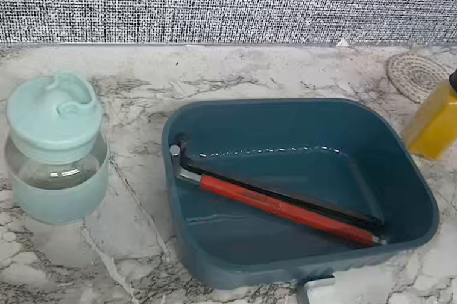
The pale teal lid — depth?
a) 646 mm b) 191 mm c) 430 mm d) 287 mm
d
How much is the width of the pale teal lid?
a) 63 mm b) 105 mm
a
